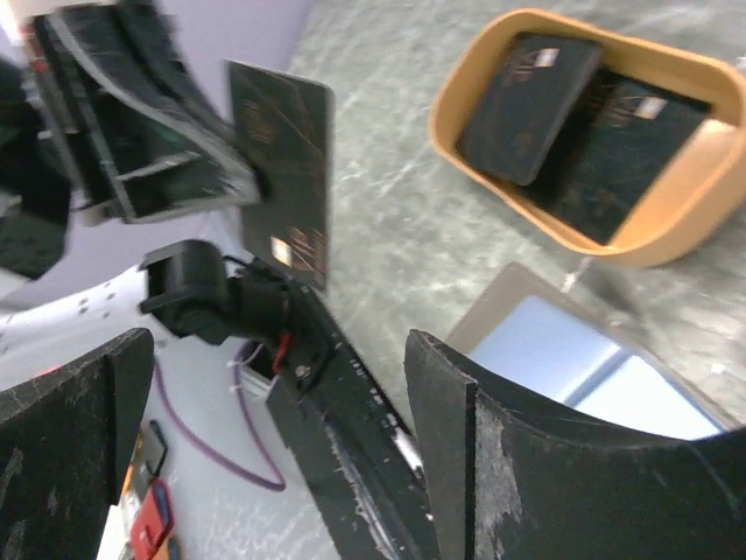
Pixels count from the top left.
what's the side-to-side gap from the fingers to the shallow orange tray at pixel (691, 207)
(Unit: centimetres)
right 18

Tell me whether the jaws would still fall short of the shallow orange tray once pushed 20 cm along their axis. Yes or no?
No

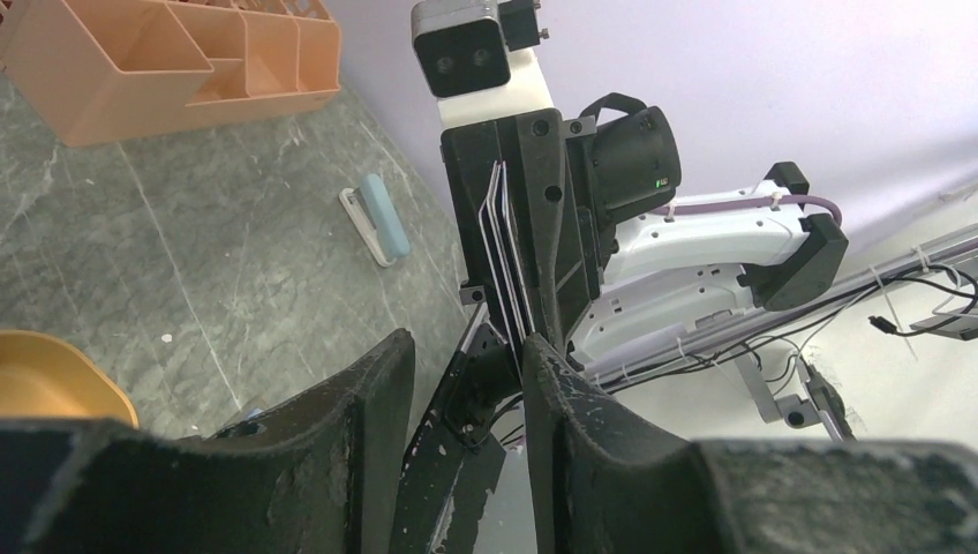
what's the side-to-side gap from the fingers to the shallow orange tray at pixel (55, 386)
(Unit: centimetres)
left 25

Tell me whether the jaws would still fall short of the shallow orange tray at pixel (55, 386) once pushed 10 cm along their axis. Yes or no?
No

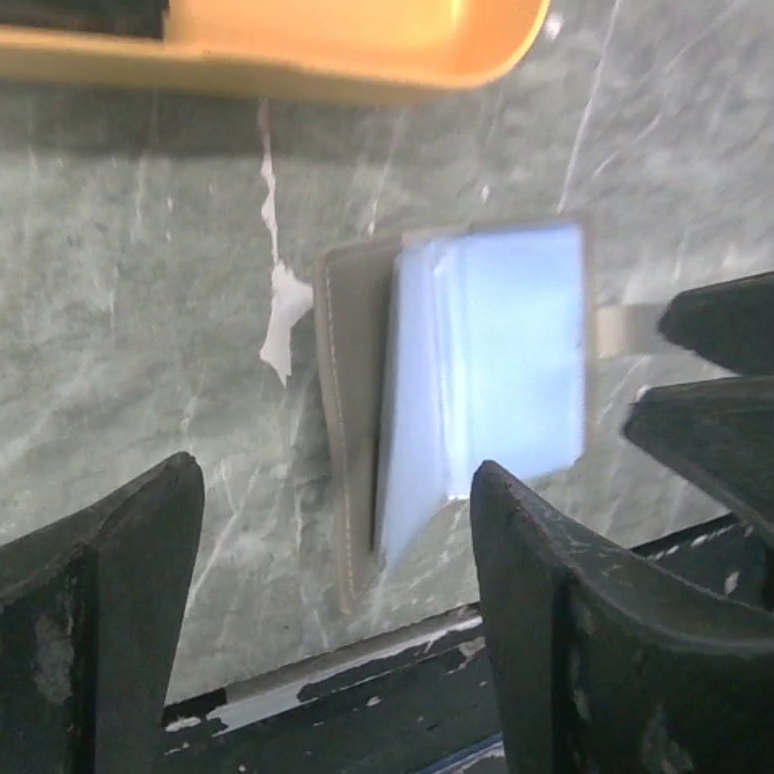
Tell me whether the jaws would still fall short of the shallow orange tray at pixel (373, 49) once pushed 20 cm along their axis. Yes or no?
No

